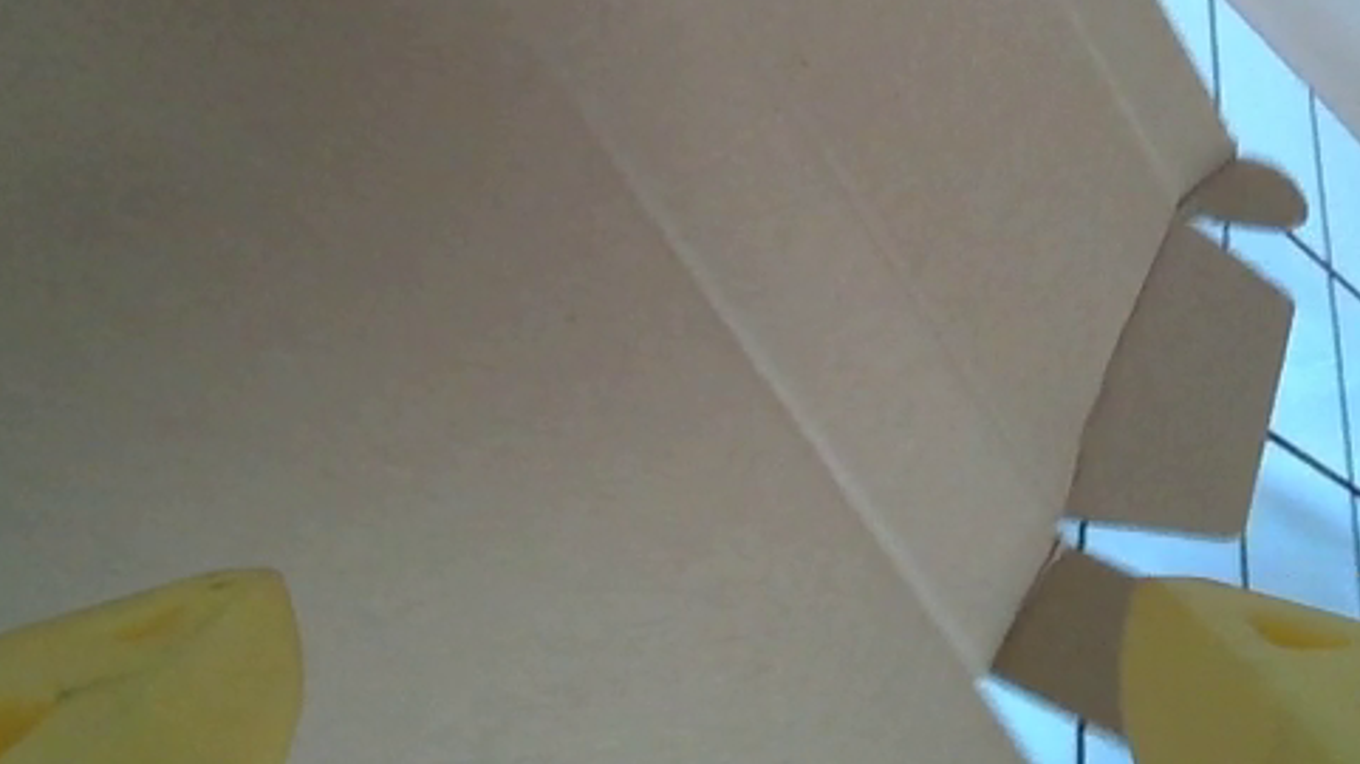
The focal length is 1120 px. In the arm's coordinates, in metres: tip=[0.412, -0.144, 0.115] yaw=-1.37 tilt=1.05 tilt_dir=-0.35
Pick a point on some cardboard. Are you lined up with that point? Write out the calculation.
Cardboard: at (513, 114)
Where the gripper would land, going straight down: (234, 639)
Error right in the image ≈ 0.041 m
Error up in the image ≈ 0.099 m
Image right, in the arm's axes = (cos(yaw), sin(yaw)) = (cos(-1.37), sin(-1.37)) = (0.199, -0.980)
Image up, in the arm's axes = (-sin(yaw), cos(yaw)) = (0.980, 0.199)
Move = error right × image right + error up × image up = 0.041 × (0.199, -0.980) + 0.099 × (0.980, 0.199) = (0.105, -0.020) m
New position = tip + move = (0.412, -0.144) + (0.105, -0.020) = (0.517, -0.164) m
Length of the move = √(0.105² + (-0.020)²) = 0.107 m
Lined up (within 0.02 m)? 0.107 ≥ 0.02, so no
